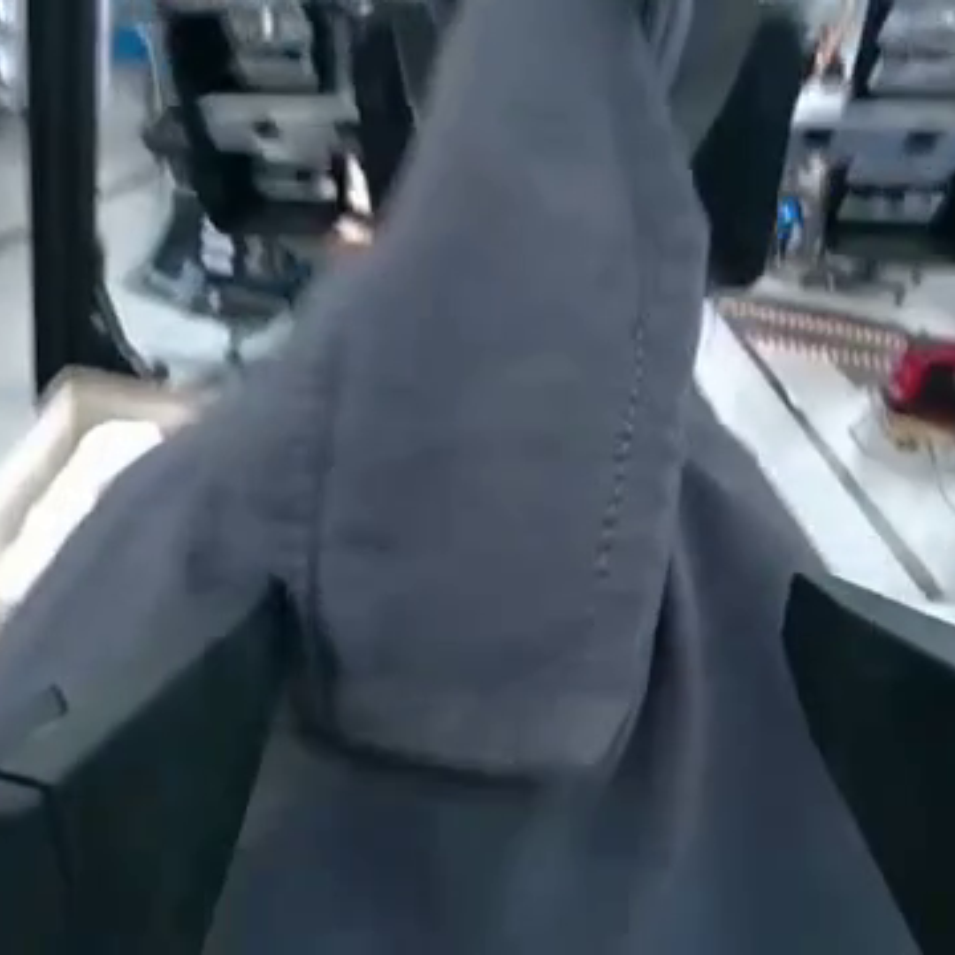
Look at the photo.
vertical gripper-frame offset to the grey cloth @ [513, 423]? I need it in cm.
=> 2.7 cm up
For the grey cloth @ [513, 423], what's the left/right correction for the gripper? I need it in cm.
=> 0.4 cm left
